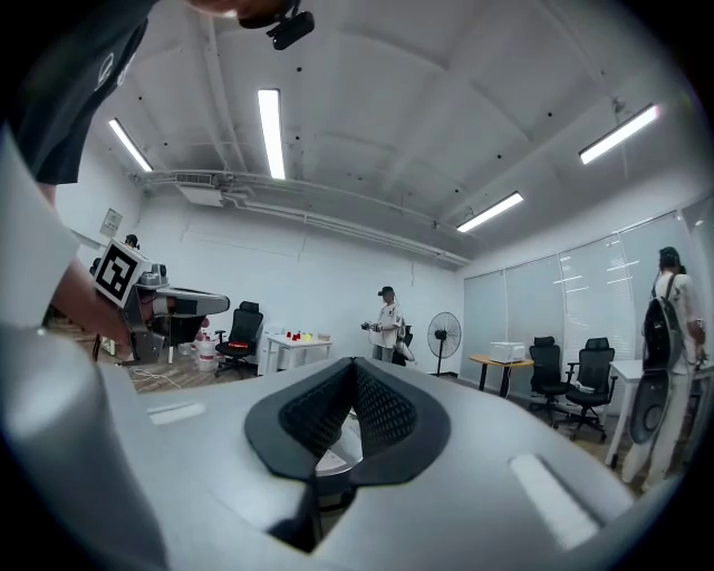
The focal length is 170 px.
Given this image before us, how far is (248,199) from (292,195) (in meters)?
1.02

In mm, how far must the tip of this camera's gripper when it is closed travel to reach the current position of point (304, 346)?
2181

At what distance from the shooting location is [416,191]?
128.49 inches

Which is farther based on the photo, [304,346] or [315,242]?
[315,242]

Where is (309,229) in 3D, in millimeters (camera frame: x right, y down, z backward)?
(-969, -1075, -3431)

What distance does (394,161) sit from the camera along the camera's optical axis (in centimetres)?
260.4

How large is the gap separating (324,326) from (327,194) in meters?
2.67

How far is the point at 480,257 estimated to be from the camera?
3581 mm

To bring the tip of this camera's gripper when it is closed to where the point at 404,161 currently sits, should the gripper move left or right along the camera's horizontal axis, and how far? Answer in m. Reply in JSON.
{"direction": "right", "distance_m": 0.834}

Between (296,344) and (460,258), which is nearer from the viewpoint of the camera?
(296,344)

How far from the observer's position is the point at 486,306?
320.7 cm

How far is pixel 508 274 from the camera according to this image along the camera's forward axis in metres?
2.79

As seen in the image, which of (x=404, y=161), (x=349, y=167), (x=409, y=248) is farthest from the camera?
(x=409, y=248)

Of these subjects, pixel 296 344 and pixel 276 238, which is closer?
pixel 296 344

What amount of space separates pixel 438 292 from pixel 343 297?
95.00 inches

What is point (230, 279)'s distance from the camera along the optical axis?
2803 mm

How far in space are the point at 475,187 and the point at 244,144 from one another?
431.4 centimetres

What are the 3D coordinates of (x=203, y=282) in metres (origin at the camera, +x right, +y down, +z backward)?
(-2.954, 0.059, -2.631)

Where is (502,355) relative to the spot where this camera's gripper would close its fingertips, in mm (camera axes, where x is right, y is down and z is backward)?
(1933, 936, -1571)

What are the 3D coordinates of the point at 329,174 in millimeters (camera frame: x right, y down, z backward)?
(-530, -2180, -3140)

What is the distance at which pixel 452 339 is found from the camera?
273.6 centimetres

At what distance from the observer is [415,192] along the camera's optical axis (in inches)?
130.51

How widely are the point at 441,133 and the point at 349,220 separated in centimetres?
245.6

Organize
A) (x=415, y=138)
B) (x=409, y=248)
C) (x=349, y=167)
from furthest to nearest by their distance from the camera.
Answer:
(x=409, y=248) → (x=349, y=167) → (x=415, y=138)

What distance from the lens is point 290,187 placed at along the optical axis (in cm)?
277.6

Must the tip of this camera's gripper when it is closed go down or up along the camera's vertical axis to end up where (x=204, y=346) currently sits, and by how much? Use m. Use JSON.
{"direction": "down", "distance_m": 0.972}

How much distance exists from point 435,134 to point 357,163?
4.805ft
